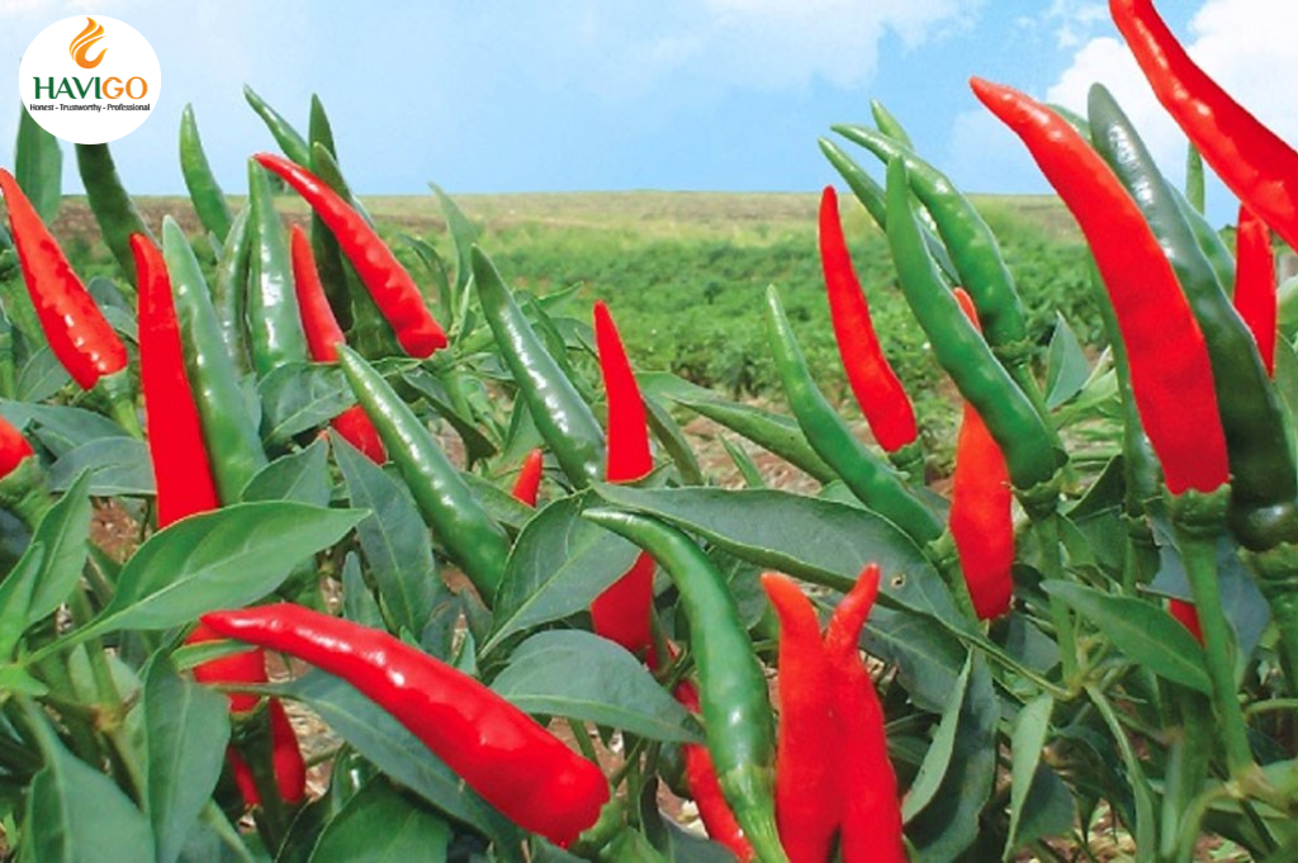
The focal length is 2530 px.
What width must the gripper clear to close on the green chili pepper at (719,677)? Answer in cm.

From the image, the width of the green chili pepper at (719,677) is estimated at 1.0 centimetres.

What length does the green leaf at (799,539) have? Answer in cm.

Measured along its longest side, the green leaf at (799,539) is about 6.5 centimetres.

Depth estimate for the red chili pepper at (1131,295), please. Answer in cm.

The z-distance from the camera to the red chili pepper at (1131,295) is 40.4 centimetres.

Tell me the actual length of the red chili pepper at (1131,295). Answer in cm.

The maximum extent of the red chili pepper at (1131,295) is roughly 7.1 centimetres.

